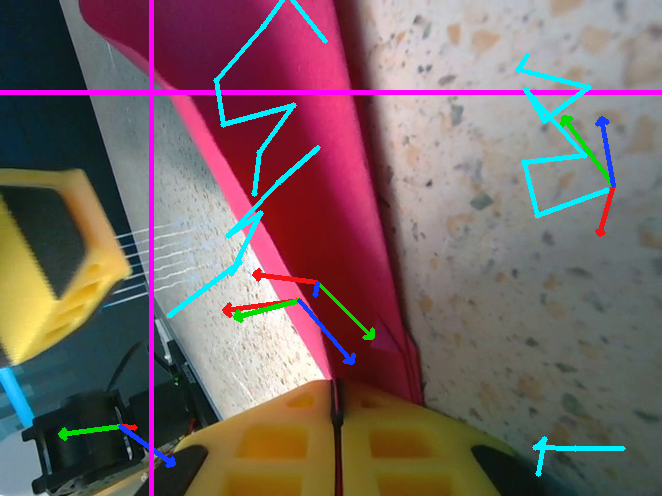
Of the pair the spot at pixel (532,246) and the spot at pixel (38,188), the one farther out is the spot at pixel (38,188).
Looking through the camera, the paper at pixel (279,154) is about 8.0 cm away.
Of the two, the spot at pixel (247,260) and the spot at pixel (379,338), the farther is the spot at pixel (247,260).
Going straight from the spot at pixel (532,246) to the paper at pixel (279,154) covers 5.0 cm.
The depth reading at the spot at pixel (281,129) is 7.7 cm.
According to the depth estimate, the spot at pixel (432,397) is 7.5 cm from the camera.
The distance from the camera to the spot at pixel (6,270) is 9.3 cm.
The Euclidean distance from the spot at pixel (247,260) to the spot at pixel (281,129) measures 7.9 cm.
